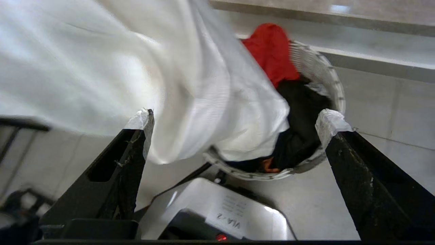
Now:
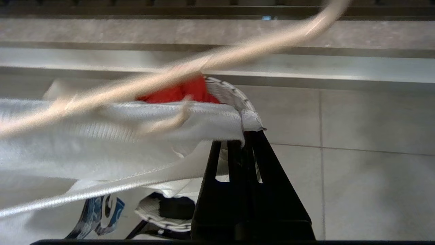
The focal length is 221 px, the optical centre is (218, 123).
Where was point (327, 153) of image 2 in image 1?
[395, 147]
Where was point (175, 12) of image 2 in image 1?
out of view
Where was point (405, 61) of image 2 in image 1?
out of view
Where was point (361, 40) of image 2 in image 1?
out of view
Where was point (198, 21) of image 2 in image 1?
out of view
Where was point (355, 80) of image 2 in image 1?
out of view
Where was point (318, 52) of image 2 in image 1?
[419, 31]
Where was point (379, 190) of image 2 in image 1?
out of view
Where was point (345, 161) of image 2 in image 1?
[414, 158]
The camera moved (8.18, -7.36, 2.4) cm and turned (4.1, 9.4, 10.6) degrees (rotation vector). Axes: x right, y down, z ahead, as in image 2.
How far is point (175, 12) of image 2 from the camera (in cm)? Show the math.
Match in image 1: out of view, so can't triangulate
Estimated depth ≈ 66.7 cm
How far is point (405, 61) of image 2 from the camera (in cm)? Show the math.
Match in image 1: out of view, so can't triangulate
Estimated depth ≈ 67.7 cm
